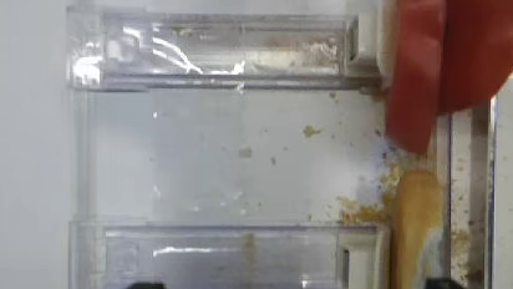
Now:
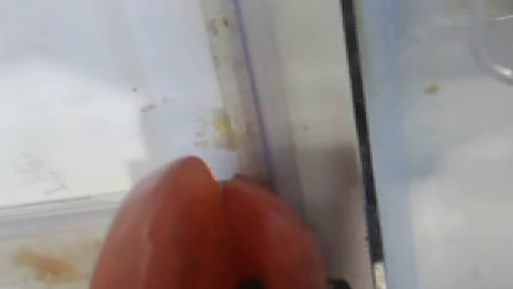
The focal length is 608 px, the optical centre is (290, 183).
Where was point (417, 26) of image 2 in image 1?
out of view
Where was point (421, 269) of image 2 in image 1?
hidden
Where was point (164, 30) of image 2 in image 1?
out of view
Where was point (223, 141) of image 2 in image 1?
out of view
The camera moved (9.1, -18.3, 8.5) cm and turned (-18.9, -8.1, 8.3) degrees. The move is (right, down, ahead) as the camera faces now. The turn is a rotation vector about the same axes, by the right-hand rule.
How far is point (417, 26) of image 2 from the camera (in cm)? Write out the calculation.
Same point in image 1: out of view, so can't triangulate
Estimated depth ~ 14.2 cm
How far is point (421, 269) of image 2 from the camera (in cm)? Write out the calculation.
Same point in image 1: hidden, so can't triangulate
Estimated depth ~ 16.5 cm
